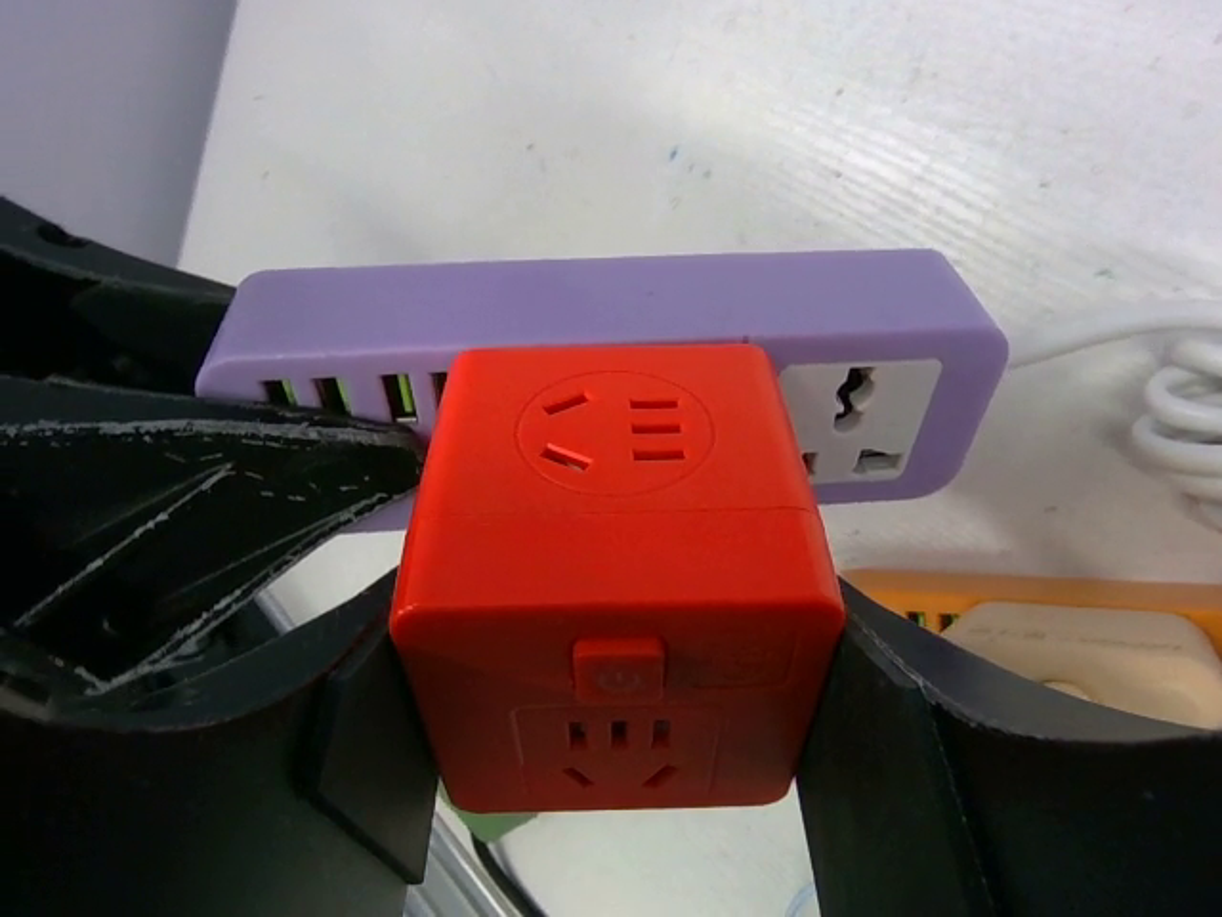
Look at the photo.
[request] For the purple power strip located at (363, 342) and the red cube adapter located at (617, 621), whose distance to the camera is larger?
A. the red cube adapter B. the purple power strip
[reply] B
